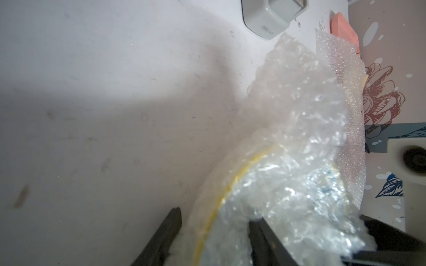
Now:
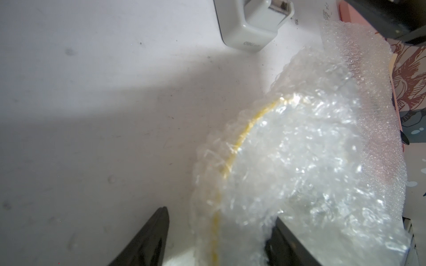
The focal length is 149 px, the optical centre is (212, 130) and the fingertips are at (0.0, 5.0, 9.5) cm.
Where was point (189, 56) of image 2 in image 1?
[216, 25]
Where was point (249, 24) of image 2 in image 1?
[271, 8]
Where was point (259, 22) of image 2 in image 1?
[278, 8]
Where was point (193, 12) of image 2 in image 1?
out of view
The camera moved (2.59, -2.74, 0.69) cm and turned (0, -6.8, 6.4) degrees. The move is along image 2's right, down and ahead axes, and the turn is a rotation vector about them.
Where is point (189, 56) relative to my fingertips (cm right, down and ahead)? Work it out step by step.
Same point in image 1: (216, 25)
Lens distortion: small
With the camera's turn undone = (216, 25) rotated by (0, 6.8, -6.4) degrees = (222, 24)
Disparity in x = 222 − 189 = 33 px
Pixels from centre = 222 − 212 = 10 px
Depth = (focal length × move right − pixels from centre × move ahead) / disparity = (149 × 2.59 − 10 × 0.69) / 33 = (385.91 − 6.9) / 33 = 379.01 / 33 = 11.5 cm
Right of the camera ≈ -1.8 cm
Down from the camera ≈ -5.4 cm
Offset = (right, down, depth) − fingertips = (-1.8, -5.4, 11.5) − (0.0, 5.0, 9.5) = (-1.8, -10.4, 2.0) cm
Is that point where the fingertips would close? no
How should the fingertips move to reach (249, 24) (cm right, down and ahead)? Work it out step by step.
Same point in image 1: (271, 8)
Lens distortion: small
With the camera's turn undone = (271, 8) rotated by (0, 6.8, -6.4) degrees = (277, -5)
Disparity in y = -5 − 24 = -29 px
Pixels from centre = -5 − 130 = -135 px
Depth = (focal length × move down − pixels from centre × move ahead) / disparity = (149 × (-2.74) − (-135) × 0.69) / (-29) = (-408.26 − (-93.15)) / (-29) = -315.11 / (-29) = 10.9 cm
Right of the camera ≈ 2.7 cm
Down from the camera ≈ -7.3 cm
Offset = (right, down, depth) − fingertips = (2.7, -7.3, 10.9) − (0.0, 5.0, 9.5) = (2.7, -12.3, 1.4) cm
Is that point where the fingertips would close? no
